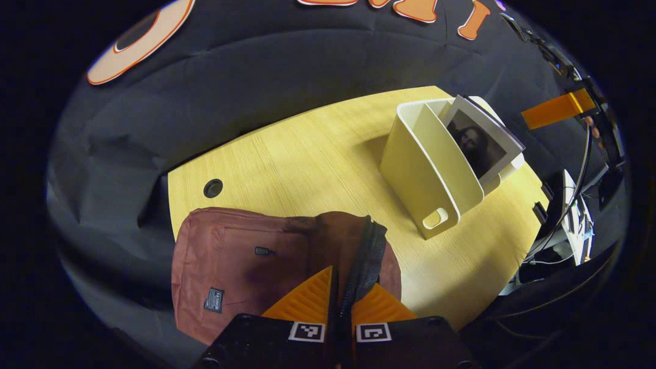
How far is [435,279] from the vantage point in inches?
12.51

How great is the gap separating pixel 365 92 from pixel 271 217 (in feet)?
1.746

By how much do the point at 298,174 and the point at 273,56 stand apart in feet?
1.012

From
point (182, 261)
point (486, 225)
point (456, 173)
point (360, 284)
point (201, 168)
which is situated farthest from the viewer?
point (201, 168)

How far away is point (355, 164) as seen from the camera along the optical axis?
467 millimetres

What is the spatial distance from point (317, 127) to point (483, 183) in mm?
446

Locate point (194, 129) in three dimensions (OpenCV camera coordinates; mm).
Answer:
(-320, -153, 371)

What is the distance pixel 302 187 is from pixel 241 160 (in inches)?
7.53

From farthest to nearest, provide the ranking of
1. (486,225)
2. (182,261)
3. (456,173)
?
(486,225) > (456,173) > (182,261)

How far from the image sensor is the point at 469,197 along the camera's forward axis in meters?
0.300

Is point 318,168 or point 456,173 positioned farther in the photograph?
point 318,168

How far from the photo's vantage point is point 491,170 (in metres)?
0.268

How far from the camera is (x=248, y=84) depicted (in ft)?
1.128

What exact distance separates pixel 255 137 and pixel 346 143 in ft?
0.839

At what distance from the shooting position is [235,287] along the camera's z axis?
24.9cm

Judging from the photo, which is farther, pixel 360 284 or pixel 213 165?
pixel 213 165

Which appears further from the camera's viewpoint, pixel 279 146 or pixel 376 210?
pixel 279 146

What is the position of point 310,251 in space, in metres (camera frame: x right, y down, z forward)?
(-0.031, 0.128, 0.308)

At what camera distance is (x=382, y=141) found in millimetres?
510

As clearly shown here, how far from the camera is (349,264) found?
0.121 metres

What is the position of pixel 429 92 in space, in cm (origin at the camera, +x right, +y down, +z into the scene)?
(43.9, -46.3, 68.1)

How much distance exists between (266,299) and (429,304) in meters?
0.322

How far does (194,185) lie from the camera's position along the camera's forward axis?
0.431 metres
